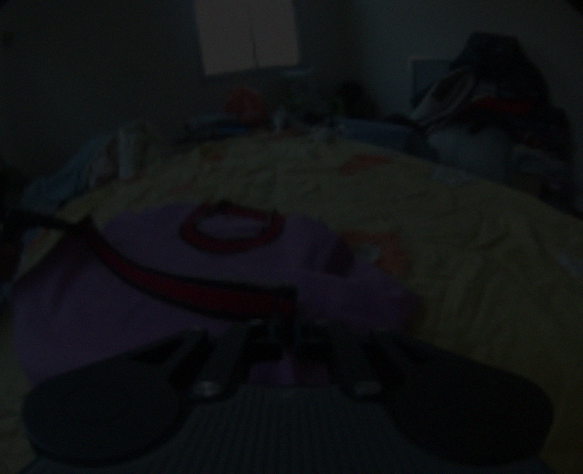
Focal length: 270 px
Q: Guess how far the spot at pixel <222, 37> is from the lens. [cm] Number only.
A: 186.5
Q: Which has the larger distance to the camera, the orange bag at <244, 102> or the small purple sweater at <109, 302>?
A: orange bag
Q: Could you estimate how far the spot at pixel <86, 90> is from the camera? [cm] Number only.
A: 145.4
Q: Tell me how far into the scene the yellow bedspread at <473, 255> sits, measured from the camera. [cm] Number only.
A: 23.0
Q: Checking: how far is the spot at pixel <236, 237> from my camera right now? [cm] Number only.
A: 32.2
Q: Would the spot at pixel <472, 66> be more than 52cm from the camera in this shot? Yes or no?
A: Yes.
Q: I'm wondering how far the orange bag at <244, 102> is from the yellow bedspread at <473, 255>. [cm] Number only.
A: 162.1
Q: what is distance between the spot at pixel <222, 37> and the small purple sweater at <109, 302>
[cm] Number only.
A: 255.8
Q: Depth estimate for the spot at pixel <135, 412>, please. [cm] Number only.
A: 4.3
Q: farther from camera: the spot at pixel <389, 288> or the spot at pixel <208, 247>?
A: spot at pixel <208, 247>
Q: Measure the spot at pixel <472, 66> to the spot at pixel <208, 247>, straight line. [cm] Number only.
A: 175.7
